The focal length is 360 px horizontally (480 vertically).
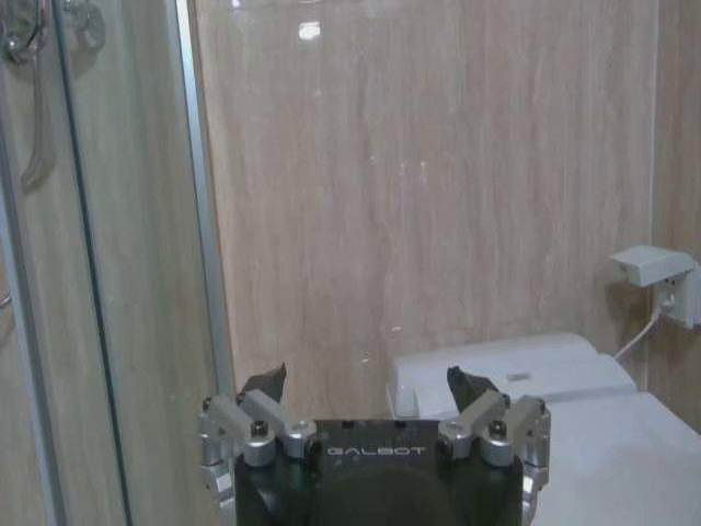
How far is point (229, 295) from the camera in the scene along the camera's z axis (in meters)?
0.854

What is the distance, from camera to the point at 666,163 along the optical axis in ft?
2.765

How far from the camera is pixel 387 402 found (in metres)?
0.872

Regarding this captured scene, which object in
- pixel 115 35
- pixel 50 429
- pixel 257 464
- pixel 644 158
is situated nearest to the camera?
pixel 257 464

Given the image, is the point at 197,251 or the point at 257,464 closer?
the point at 257,464

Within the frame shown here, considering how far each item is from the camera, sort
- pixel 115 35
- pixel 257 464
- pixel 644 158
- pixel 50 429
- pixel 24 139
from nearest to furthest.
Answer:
pixel 257 464 → pixel 50 429 → pixel 115 35 → pixel 24 139 → pixel 644 158

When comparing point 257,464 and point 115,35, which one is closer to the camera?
point 257,464

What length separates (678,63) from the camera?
2.631 feet

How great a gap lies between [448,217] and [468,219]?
1.94 inches

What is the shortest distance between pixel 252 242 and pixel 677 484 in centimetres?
82.0

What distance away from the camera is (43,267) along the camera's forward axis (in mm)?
801

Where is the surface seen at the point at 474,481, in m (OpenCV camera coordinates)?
(0.043, 0.056, 0.127)

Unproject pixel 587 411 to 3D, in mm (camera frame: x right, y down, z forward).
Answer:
(382, 170, 580)

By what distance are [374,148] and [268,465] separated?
75.5 cm

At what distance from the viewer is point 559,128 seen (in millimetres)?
854

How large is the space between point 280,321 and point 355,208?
0.273 metres

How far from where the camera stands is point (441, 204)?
0.855 m

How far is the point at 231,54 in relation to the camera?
0.824 m

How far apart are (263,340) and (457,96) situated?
2.088 feet

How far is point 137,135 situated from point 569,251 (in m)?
0.980

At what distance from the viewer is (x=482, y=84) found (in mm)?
832

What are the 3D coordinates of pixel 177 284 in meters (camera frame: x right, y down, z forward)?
(-0.376, 0.018, 0.750)
